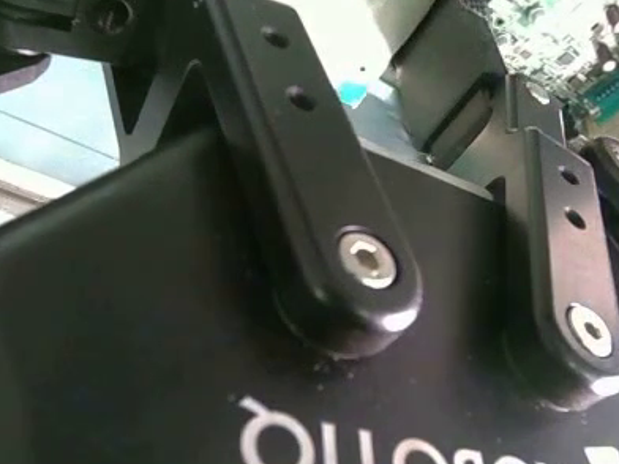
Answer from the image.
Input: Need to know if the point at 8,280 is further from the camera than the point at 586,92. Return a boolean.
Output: False
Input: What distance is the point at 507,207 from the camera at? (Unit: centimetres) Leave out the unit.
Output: 10.8
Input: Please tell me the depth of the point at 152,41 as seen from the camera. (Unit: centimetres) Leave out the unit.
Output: 12.4
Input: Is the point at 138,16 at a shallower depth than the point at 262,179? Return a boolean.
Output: False
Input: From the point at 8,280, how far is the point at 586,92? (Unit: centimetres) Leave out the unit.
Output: 31.2
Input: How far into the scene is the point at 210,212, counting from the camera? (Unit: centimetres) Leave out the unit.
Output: 7.9
